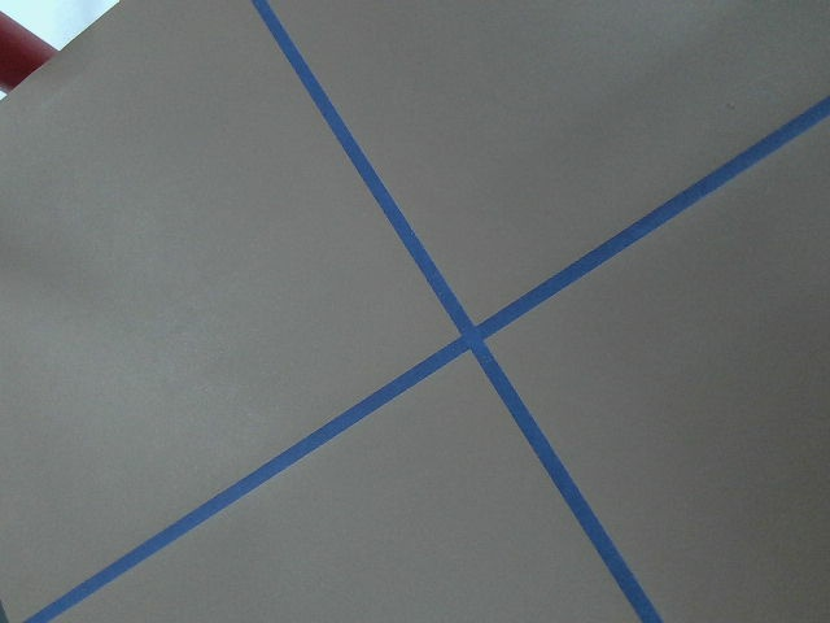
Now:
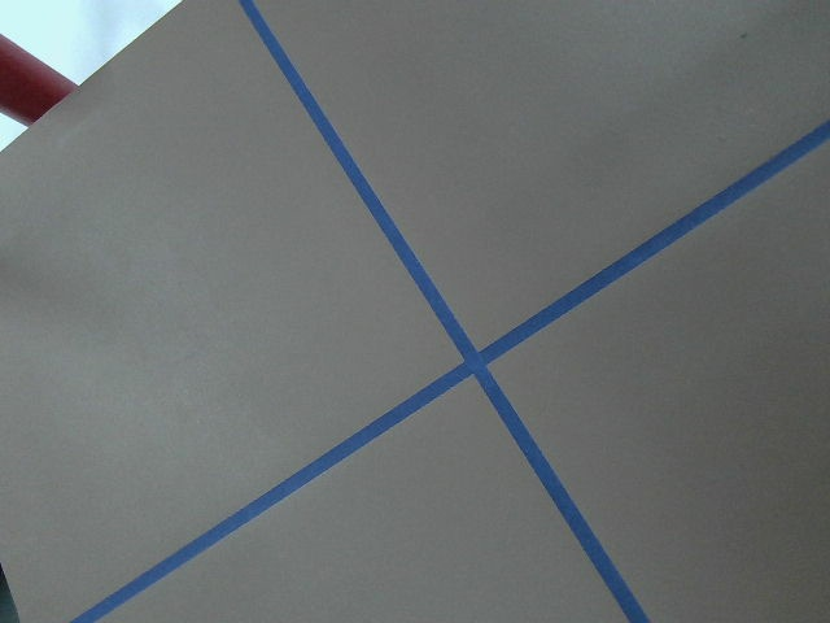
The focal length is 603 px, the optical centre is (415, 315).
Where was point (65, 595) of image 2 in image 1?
[47, 575]
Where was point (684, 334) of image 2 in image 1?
[687, 308]
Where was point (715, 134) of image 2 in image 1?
[721, 103]
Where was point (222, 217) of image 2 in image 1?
[210, 187]
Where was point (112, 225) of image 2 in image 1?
[95, 195]
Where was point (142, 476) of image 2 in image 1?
[126, 454]
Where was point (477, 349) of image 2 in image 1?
[475, 324]
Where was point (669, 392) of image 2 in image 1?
[671, 368]
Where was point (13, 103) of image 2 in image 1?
out of view
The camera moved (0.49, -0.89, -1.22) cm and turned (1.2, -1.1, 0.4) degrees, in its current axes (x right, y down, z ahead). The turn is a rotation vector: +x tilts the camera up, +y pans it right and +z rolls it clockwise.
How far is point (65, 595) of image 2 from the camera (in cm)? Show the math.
Match in image 1: (47, 575)
Lens distortion: small
With the camera's turn undone = (47, 575) rotated by (-1.2, 1.1, -0.4) degrees = (61, 590)
Shift in y = 590 - 595 = -5 px, too small to triangulate
Depth ≈ 44.9 cm
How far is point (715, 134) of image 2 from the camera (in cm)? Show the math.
Match in image 1: (721, 103)
Lens distortion: small
With the camera's turn undone = (721, 103) rotated by (-1.2, 1.1, -0.4) degrees = (732, 113)
Shift in y = 113 - 134 = -21 px
Pixels from centre = 113 - 315 = -202 px
Depth = (focal length * move down - pixels from centre * move ahead) / shift = (603 * (-0.89) - (-202) * (-1.22)) / (-21) = (-536.67 - 246.44) / (-21) = -783.11 / (-21) = 37.3 cm
